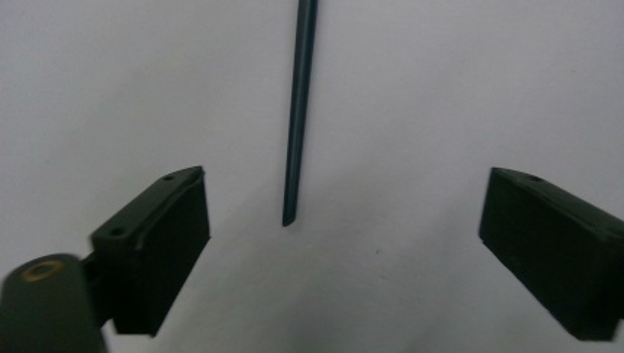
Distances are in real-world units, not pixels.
Prompt: what is distance between the spot at pixel (598, 87) and the spot at pixel (429, 189)
Round it.
Response: 3 in

Prompt: what is distance between the spot at pixel (464, 77) and the spot at pixel (202, 24)
Round it.
Response: 5 in

Prompt: what is distance between the spot at pixel (555, 37) and the spot at pixel (199, 214)
Round it.
Response: 6 in

